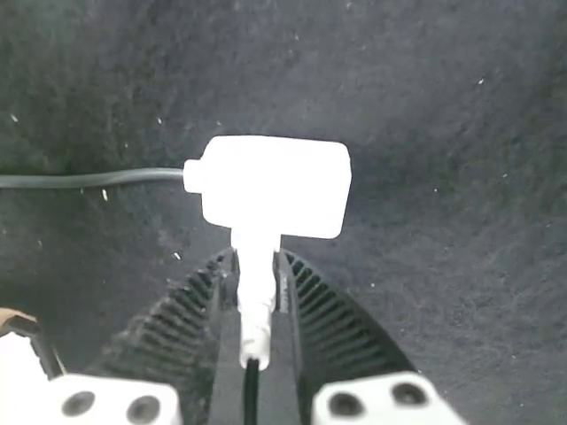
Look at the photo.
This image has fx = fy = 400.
Query: How should the smooth white plug at (255, 310) be displaced, using the camera's left/right, up/down and forward/back directions, so that it sits where the rounded rectangular white socket block at (275, 186) is? Report lengths in centimeters.
Result: right 0.6; up 3.7; forward 0.7
Query: Hey, can you tell me if the rounded rectangular white socket block at (275, 186) is narrower than 6.2cm?
Result: yep
